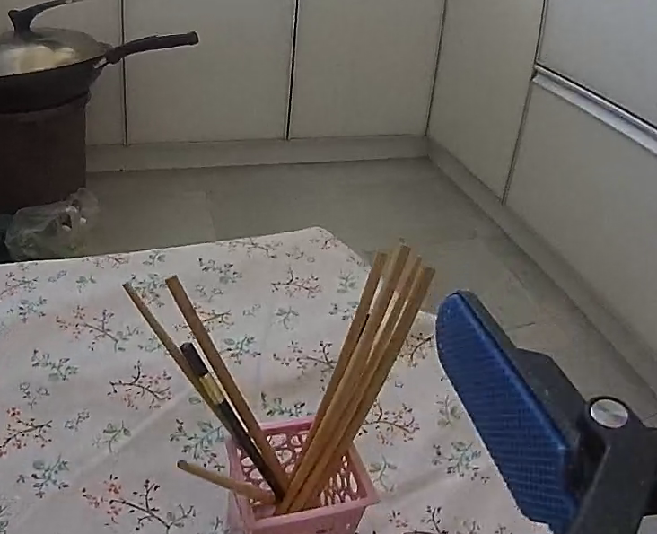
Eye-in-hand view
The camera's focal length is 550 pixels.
### Looking at this photo, what's the depth of the surface at column 64, row 479 in centimetres? Leave out the unit.
37.8

### Looking at this photo, what's the depth of the surface at column 655, row 353 in centimetres? Leave out the unit.
84.4

### Looking at this photo, what's the depth of the surface at column 485, row 91 in centimetres? Leave out the unit.
122.5

### Looking at this photo, what's the depth of the surface at column 241, row 100 in centimetres? Leave out the unit.
128.7

